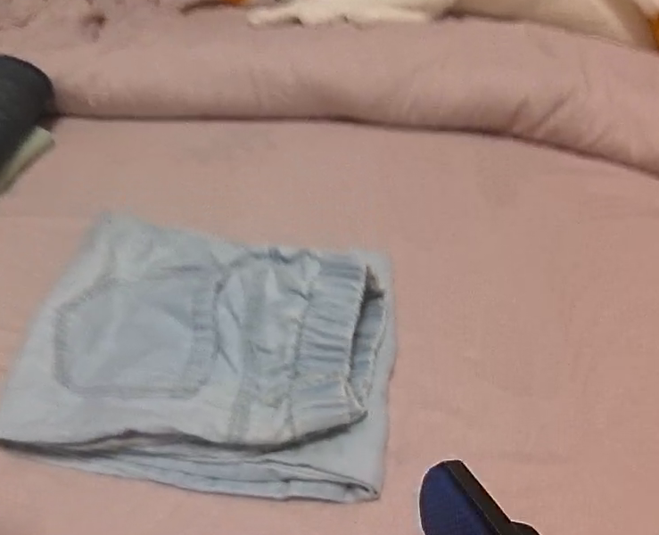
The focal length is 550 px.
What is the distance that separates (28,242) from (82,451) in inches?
9.43

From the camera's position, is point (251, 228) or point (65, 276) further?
point (251, 228)

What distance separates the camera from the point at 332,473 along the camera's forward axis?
0.895 feet

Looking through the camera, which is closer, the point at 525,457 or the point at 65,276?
the point at 525,457

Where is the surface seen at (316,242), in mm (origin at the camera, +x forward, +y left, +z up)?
(429, 10, 19)

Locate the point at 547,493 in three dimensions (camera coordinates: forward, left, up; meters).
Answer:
(0.270, -0.126, -0.118)

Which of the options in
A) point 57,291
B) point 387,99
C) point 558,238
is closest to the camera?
point 57,291

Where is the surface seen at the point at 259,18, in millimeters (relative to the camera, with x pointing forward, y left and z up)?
(629, 72, 306)

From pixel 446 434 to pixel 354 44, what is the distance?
42.4 cm

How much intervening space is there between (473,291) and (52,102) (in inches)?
20.68

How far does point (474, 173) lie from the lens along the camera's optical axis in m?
0.500

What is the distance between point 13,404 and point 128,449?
0.080 meters

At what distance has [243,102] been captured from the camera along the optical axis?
56.7 cm

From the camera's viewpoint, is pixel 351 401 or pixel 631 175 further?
pixel 631 175

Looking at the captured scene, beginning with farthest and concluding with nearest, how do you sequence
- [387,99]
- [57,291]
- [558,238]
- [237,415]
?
[387,99], [558,238], [57,291], [237,415]

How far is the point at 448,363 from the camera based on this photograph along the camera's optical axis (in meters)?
0.340

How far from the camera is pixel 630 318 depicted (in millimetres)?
365

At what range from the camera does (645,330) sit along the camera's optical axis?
0.356 m

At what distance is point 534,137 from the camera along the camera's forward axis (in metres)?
0.534

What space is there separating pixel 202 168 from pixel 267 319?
0.808 feet

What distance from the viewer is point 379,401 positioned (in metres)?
0.309

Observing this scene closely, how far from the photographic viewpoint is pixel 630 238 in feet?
1.414

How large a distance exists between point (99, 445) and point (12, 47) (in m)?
0.608
